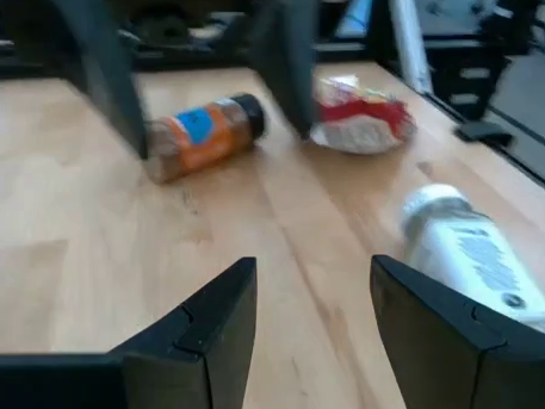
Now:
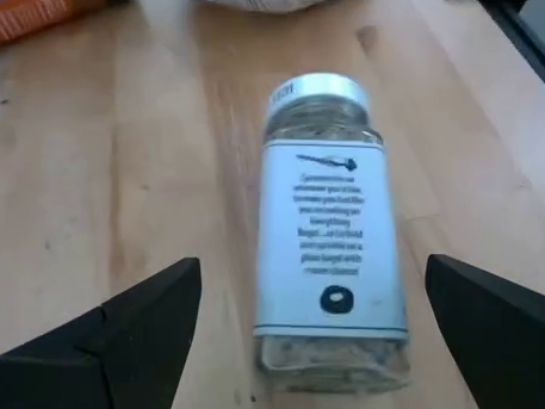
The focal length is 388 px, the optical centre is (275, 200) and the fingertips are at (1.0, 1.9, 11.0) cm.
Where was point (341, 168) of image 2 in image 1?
[478, 234]
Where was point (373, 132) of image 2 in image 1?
[483, 215]
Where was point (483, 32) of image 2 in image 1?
[496, 163]
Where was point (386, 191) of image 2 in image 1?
[509, 246]
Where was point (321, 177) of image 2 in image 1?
[470, 239]
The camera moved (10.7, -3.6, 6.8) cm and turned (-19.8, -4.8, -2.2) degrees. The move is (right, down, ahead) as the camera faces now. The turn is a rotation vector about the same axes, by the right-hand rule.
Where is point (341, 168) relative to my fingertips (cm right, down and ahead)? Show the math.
Match in image 1: (478, 234)
Lens distortion: small
Corrected for the turn = (478, 234) rotated by (19.8, 4.8, 2.2) degrees = (529, 105)
Parallax in x = 529 - 341 = 188 px
Pixels from centre = 529 - 275 = 254 px
Depth = (focal length * move right - pixels from centre * move ahead) / parallax = (388 * 10.7 - 254 * 6.8) / 188 = (4151.6 - 1727.2) / 188 = 2424.4 / 188 = 12.9 cm
Right of the camera = (x - centre x) * depth / focal length = (341 - 275) * 12.9 / 388 = 2.2 cm
Down from the camera = (y - centre y) * depth / focal length = (168 - 200) * 12.9 / 388 = -1.1 cm
From the fingertips = (right, down, depth) - fingertips = (2.2, -1.1, 12.9) - (1.0, 1.9, 11.0) = (1.2, -3.0, 1.9) cm
Between the fingers? no
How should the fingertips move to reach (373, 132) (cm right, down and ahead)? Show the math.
Match in image 1: (483, 215)
Lens distortion: small
Corrected for the turn = (483, 215) rotated by (19.8, 4.8, 2.2) degrees = (540, 84)
Parallax in x = 540 - 373 = 167 px
Pixels from centre = 540 - 275 = 265 px
Depth = (focal length * move right - pixels from centre * move ahead) / parallax = (388 * 10.7 - 265 * 6.8) / 167 = (4151.6 - 1802) / 167 = 2349.6 / 167 = 14.1 cm
Right of the camera = (x - centre x) * depth / focal length = (373 - 275) * 14.1 / 388 = 3.6 cm
Down from the camera = (y - centre y) * depth / focal length = (132 - 200) * 14.1 / 388 = -2.5 cm
From the fingertips = (right, down, depth) - fingertips = (3.6, -2.5, 14.1) - (1.0, 1.9, 11.0) = (2.6, -4.4, 3.1) cm
Between the fingers? no
